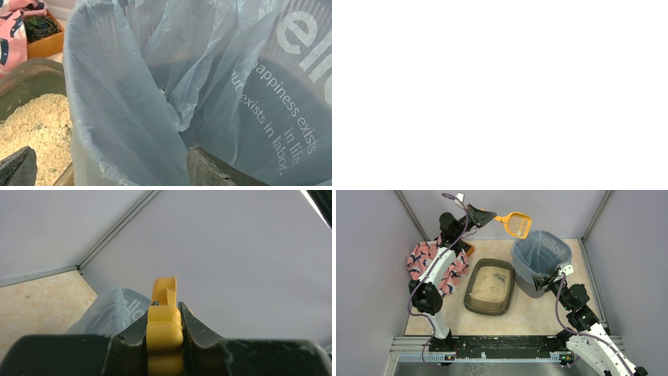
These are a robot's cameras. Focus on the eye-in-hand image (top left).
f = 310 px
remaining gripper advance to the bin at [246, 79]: 156 mm
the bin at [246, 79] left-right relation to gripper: right
